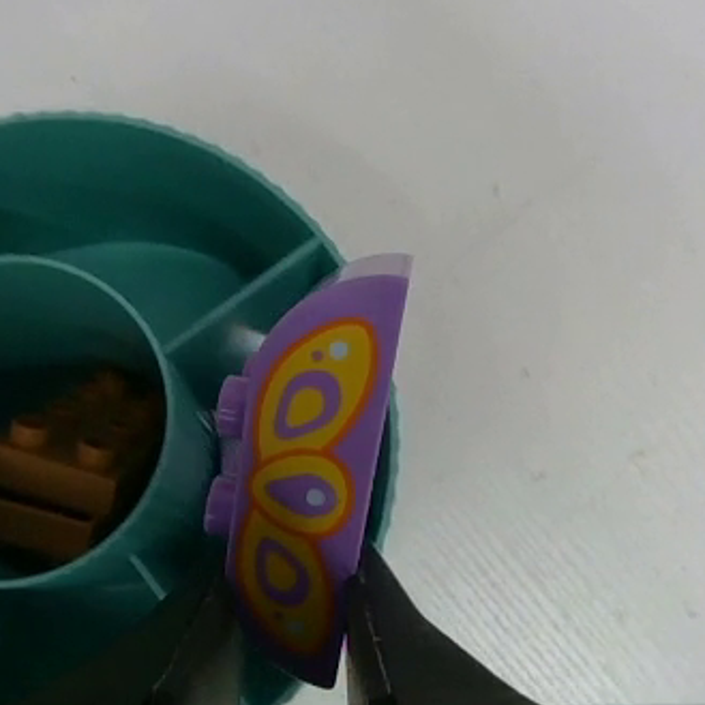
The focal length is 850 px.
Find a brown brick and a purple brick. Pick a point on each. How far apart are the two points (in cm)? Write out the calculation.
Brown brick: pixel (65, 468), depth: about 18.1 cm
Purple brick: pixel (311, 468), depth: about 11.9 cm
Difference across the image: about 5.4 cm
Depth difference = 18.1 - 11.9 = 6.2 cm
Total distance = sqrt(difference across the image^2 + depth difference^2) = sqrt(5.4^2 + 6.2^2) = 8.2 cm
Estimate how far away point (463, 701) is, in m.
0.079
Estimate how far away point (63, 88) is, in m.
0.287
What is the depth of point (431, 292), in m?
0.279
